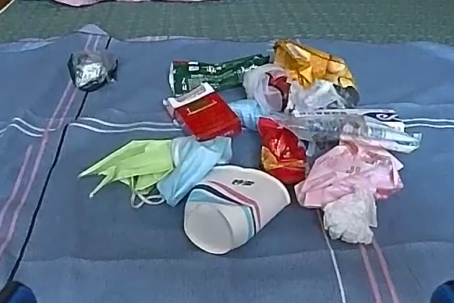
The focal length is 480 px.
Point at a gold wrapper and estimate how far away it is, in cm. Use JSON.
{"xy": [310, 64], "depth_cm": 61.2}
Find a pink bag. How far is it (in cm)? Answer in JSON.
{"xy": [349, 171], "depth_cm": 44.5}
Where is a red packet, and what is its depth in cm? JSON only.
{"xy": [205, 115], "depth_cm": 55.4}
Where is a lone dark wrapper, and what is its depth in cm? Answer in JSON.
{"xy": [90, 72], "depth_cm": 65.4}
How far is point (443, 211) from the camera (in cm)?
46.2
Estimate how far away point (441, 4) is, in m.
1.062
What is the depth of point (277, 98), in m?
0.571
